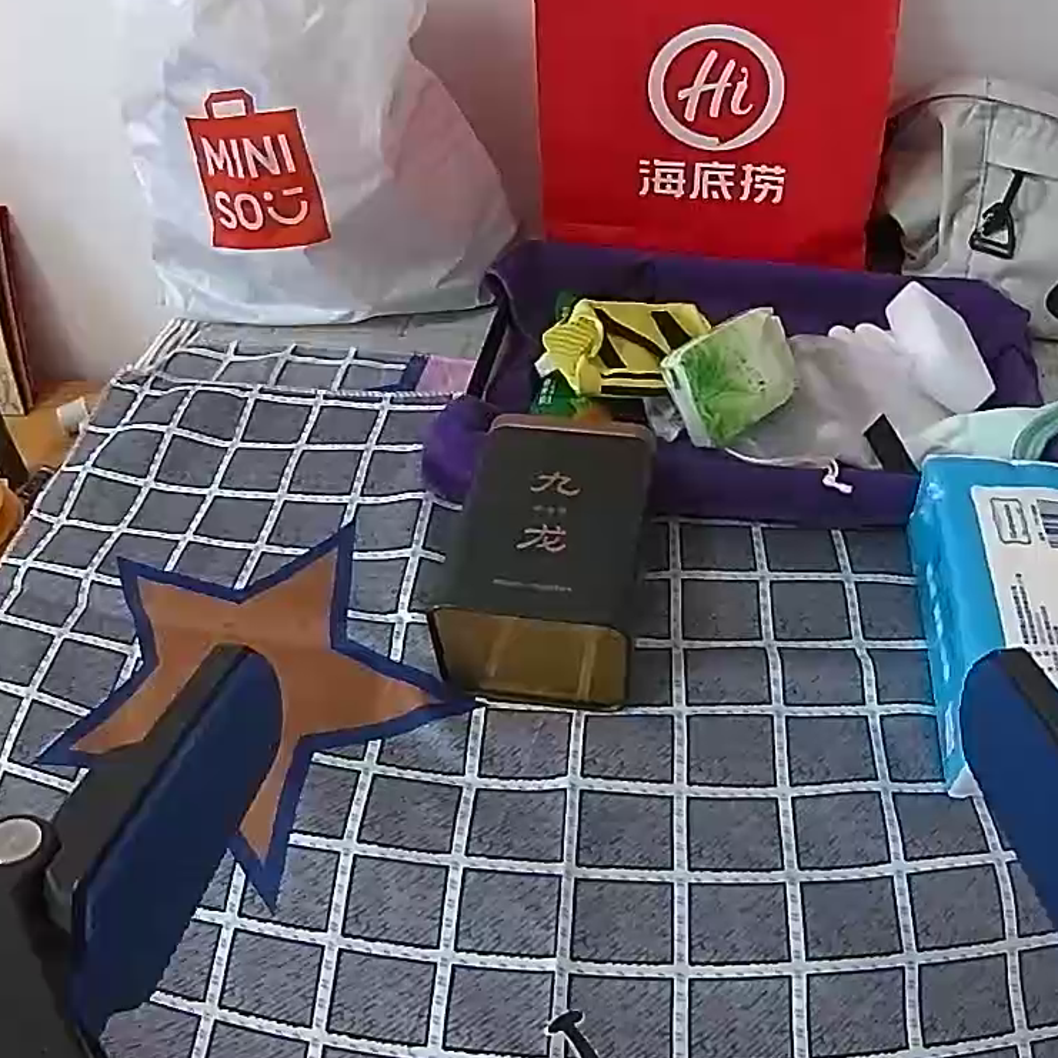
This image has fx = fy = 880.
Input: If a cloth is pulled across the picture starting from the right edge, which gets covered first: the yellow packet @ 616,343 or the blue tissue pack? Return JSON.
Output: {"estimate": "the blue tissue pack"}
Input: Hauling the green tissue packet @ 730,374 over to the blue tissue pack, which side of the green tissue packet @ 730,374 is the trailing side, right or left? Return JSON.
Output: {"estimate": "left"}
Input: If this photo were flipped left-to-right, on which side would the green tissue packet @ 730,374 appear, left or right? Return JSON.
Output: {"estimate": "left"}
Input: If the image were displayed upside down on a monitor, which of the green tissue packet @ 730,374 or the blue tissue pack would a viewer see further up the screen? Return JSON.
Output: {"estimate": "the blue tissue pack"}
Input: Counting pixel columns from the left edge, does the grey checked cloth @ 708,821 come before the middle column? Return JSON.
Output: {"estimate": "no"}
